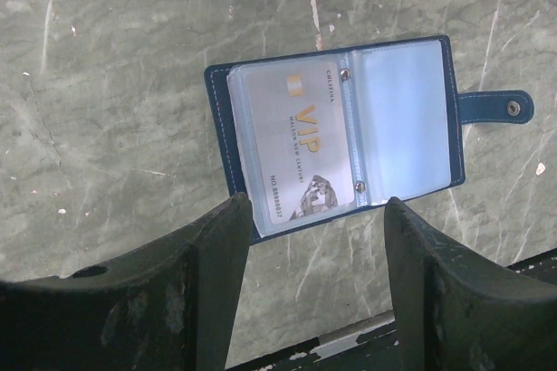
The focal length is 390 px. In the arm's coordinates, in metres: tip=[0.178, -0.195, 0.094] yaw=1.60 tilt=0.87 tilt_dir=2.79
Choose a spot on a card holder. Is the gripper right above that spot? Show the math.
Card holder: at (338, 119)
Going straight down, the gripper lands at: (269, 175)
Offset right in the picture ≈ 0.040 m
Offset up in the picture ≈ 0.031 m
Picture right, in the arm's axes = (cos(yaw), sin(yaw)) = (cos(1.60), sin(1.60)) = (-0.029, 1.000)
Picture up, in the arm's axes = (-sin(yaw), cos(yaw)) = (-1.000, -0.029)
Move = offset right * picture right + offset up * picture up = 0.040 * (-0.029, 1.000) + 0.031 * (-1.000, -0.029) = (-0.032, 0.039) m
New position = tip + move = (0.178, -0.195) + (-0.032, 0.039) = (0.146, -0.156) m
Distance to move = sqrt((-0.032)^2 + 0.039^2) = 0.050 m
Lined up (within 0.02 m)? 0.050 >= 0.02, so no
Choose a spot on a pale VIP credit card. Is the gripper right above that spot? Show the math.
Pale VIP credit card: at (292, 90)
Going straight down, the gripper lands at: (269, 175)
Offset right in the picture ≈ 0.012 m
Offset up in the picture ≈ 0.047 m
Picture right, in the arm's axes = (cos(yaw), sin(yaw)) = (cos(1.60), sin(1.60)) = (-0.029, 1.000)
Picture up, in the arm's axes = (-sin(yaw), cos(yaw)) = (-1.000, -0.029)
Move = offset right * picture right + offset up * picture up = 0.012 * (-0.029, 1.000) + 0.047 * (-1.000, -0.029) = (-0.047, 0.011) m
New position = tip + move = (0.178, -0.195) + (-0.047, 0.011) = (0.131, -0.184) m
Distance to move = sqrt((-0.047)^2 + 0.011^2) = 0.048 m
Lined up (within 0.02 m)? 0.048 >= 0.02, so no
